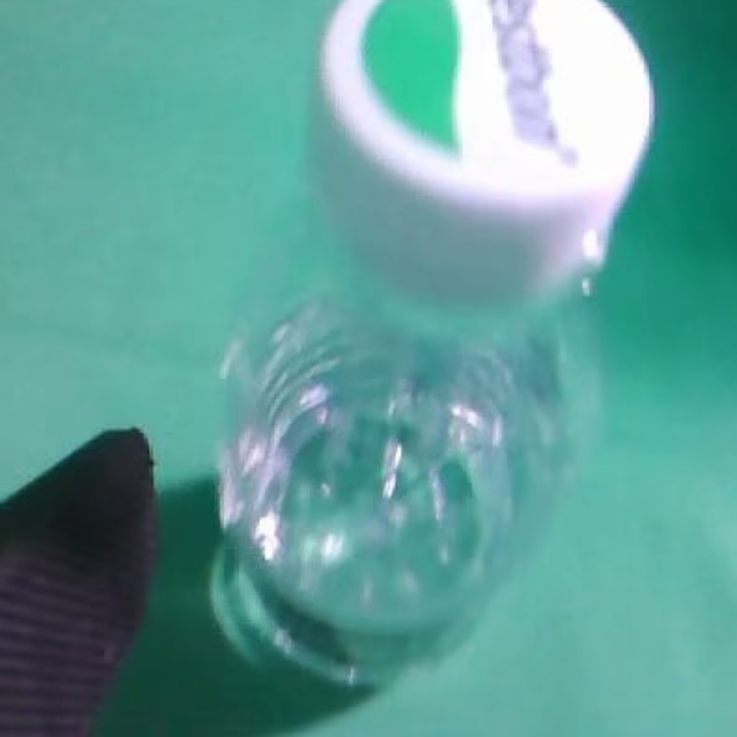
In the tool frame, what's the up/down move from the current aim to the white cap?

2.2 in up

